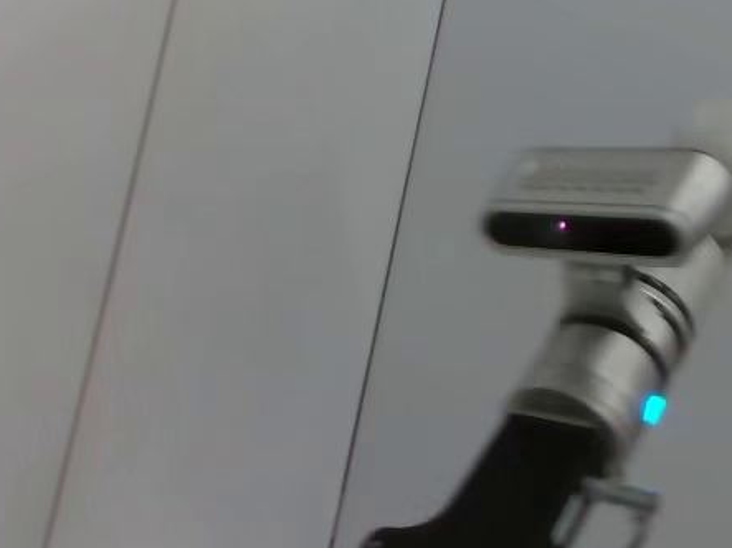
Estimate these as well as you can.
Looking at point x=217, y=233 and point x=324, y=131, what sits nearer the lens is point x=217, y=233.
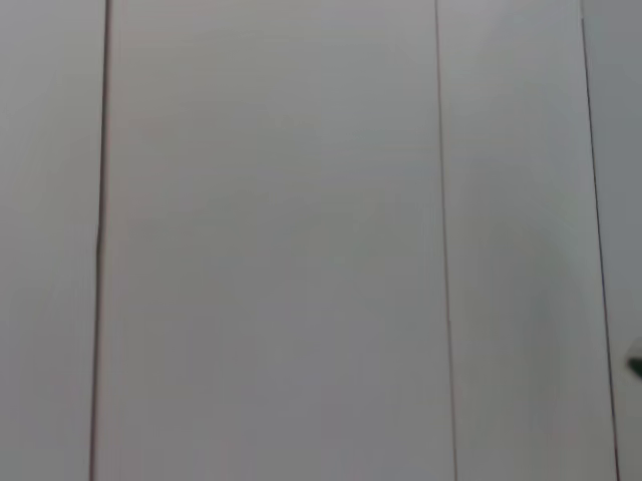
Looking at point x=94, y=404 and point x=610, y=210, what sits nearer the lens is point x=94, y=404.
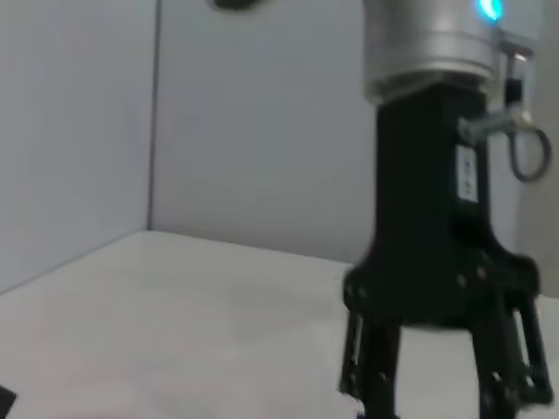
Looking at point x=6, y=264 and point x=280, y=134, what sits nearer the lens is point x=6, y=264.
